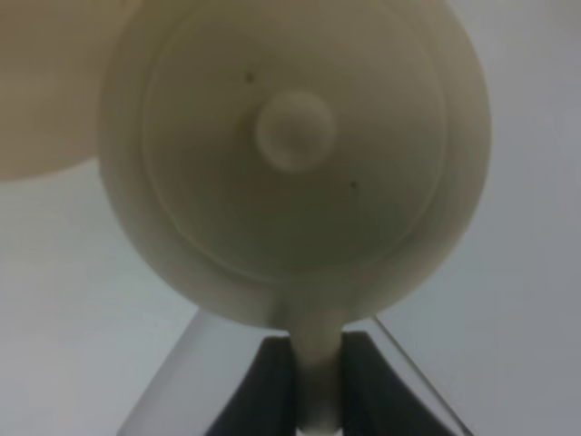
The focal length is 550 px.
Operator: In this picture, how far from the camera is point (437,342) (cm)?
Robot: 34.1
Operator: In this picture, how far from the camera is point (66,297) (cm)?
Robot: 33.4
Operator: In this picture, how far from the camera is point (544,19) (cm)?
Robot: 27.8
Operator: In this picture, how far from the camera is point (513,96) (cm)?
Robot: 29.3
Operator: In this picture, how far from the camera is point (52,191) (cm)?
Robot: 25.3
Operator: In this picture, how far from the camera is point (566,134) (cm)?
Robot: 27.7
